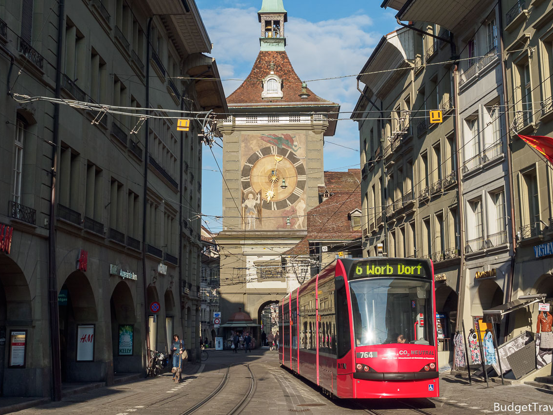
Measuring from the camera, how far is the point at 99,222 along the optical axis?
22.8 metres

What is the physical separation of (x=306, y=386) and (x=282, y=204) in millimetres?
40907

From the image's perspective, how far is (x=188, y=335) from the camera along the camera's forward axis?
39.7m

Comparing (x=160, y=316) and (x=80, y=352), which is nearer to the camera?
(x=80, y=352)

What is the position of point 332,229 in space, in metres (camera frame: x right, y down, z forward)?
(4.47, 1.73, 56.58)

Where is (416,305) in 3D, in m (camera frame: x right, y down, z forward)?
(2.88, 2.02, 14.75)

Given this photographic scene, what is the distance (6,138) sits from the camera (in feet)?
50.7

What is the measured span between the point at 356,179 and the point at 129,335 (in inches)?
1845

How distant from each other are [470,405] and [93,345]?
12.0 m

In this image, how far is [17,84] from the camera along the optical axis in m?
16.0

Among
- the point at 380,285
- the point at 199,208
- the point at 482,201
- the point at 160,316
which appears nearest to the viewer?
the point at 380,285

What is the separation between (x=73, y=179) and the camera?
2071 centimetres

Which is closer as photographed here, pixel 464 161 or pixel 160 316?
pixel 464 161

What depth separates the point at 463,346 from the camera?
22.2 meters

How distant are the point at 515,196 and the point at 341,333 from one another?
966cm

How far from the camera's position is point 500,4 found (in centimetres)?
2315

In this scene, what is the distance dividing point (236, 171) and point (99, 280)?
3998cm

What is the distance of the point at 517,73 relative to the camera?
867 inches

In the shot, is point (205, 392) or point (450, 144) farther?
point (450, 144)

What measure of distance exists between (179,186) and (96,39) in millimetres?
15559

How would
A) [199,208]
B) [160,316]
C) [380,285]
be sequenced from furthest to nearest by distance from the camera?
[199,208] → [160,316] → [380,285]

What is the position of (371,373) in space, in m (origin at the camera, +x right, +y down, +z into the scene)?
(1.87, 3.27, 14.07)

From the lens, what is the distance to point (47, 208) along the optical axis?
17.8m
